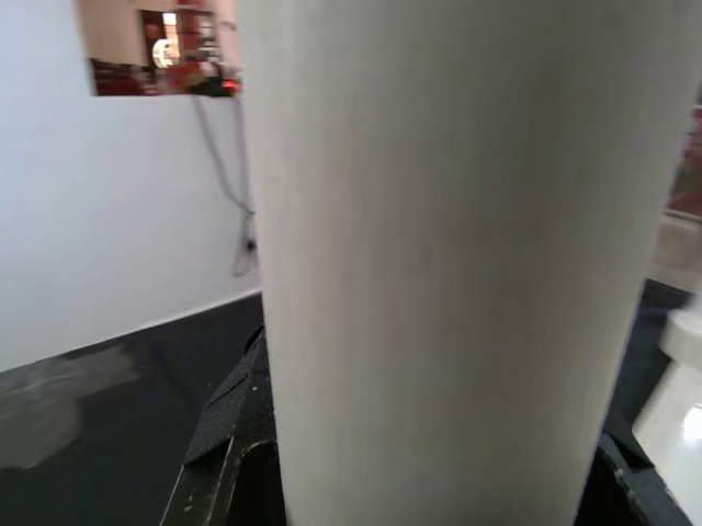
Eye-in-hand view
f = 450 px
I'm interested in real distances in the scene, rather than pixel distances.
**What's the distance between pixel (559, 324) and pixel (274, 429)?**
4.1 cm

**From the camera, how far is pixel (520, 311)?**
4.8 cm

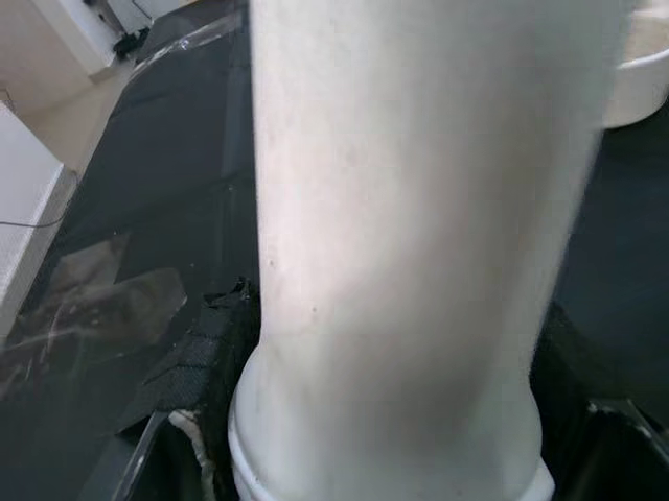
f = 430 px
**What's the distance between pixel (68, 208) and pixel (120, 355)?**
19.9 cm

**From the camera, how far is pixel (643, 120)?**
21.7 cm

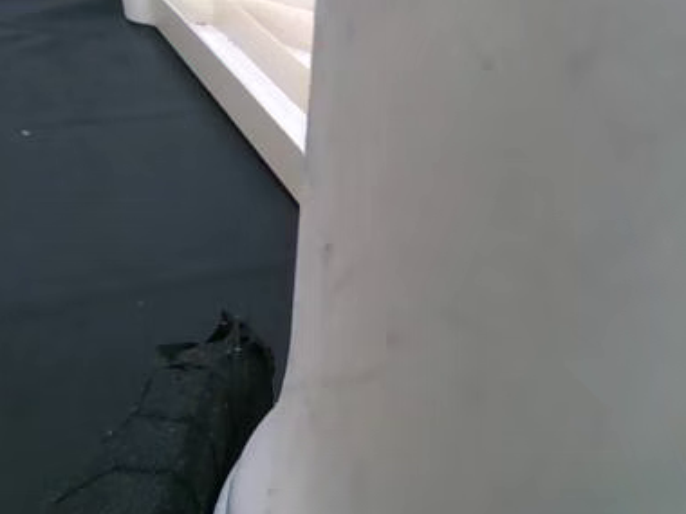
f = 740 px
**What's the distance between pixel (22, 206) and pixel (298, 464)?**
35.1 cm

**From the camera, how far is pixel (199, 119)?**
47.1 cm

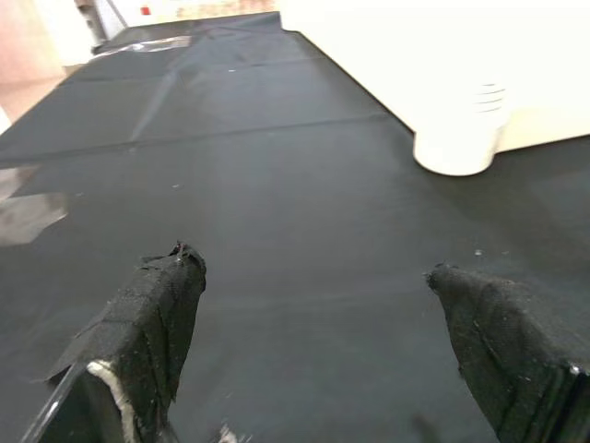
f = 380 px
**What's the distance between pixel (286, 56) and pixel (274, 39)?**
10.7 cm

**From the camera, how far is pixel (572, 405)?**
6.0 cm

